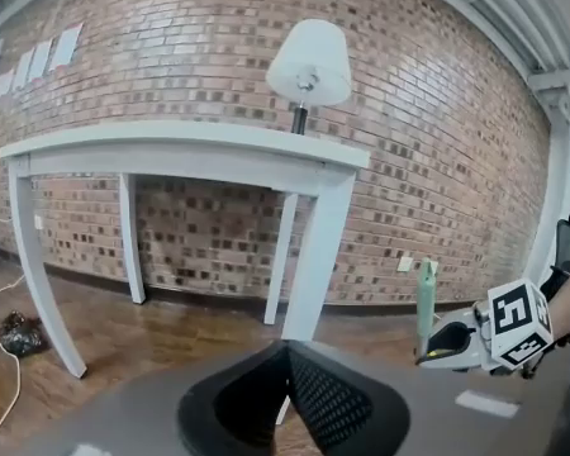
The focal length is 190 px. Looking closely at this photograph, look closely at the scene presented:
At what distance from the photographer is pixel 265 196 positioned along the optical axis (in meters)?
0.867

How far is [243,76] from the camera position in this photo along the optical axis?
736 millimetres

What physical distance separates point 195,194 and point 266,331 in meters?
0.744

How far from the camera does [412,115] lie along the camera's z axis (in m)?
0.850

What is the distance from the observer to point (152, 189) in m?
0.794

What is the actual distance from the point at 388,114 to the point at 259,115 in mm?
637

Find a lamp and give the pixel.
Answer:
(308,66)

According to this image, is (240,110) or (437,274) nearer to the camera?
(240,110)

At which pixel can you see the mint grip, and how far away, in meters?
(426, 295), 0.163 meters

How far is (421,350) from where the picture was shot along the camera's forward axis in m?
0.211

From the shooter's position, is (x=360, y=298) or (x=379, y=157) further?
(x=360, y=298)

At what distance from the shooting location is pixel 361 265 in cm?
101.0

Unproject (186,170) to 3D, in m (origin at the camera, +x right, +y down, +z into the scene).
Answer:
(-0.142, -0.086, 0.258)

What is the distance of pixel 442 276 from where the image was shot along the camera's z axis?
1.125 m

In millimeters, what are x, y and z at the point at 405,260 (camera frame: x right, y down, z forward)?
(741, 186, 1043)

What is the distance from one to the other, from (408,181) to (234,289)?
3.620ft

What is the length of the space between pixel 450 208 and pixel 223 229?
1358mm

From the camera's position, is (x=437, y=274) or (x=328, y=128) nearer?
(x=328, y=128)

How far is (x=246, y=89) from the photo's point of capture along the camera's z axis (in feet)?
2.468
